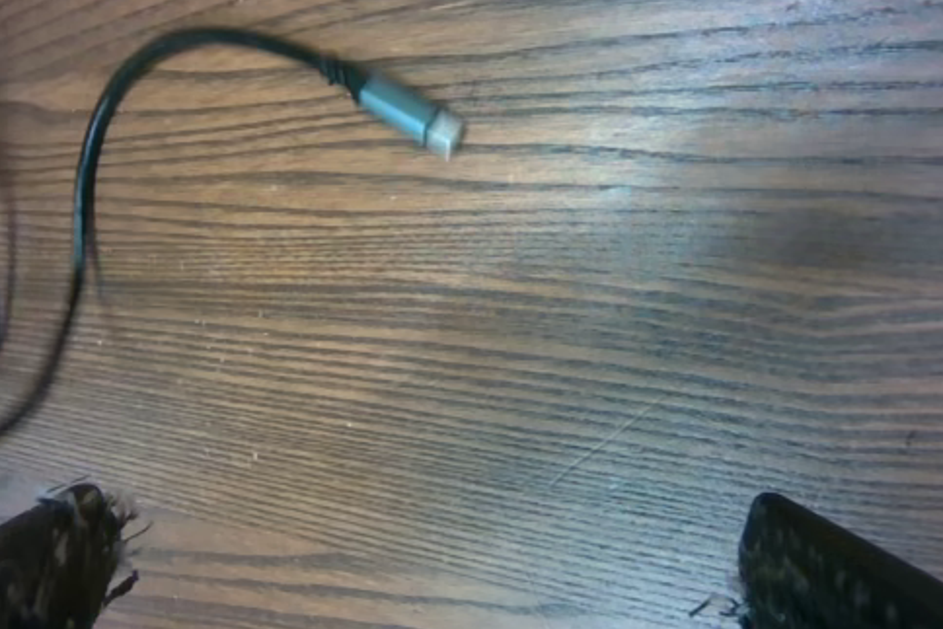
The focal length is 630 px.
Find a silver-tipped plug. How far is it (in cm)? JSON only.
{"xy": [390, 100], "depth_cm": 17.0}
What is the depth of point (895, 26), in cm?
12.4
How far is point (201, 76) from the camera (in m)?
0.197
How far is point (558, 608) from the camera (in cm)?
18.0
